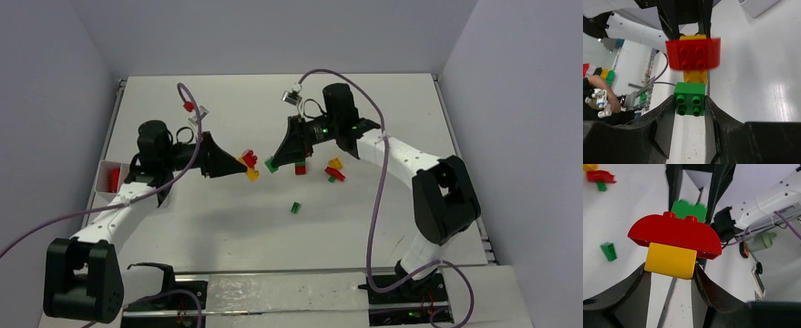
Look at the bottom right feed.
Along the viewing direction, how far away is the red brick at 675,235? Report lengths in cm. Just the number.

12.1

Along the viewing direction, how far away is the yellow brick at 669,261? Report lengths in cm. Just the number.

11.9

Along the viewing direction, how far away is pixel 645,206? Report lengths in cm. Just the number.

47.8

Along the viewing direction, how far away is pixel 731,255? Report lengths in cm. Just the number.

84.7

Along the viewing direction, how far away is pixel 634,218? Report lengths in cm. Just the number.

43.3

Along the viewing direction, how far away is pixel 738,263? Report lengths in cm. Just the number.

88.1

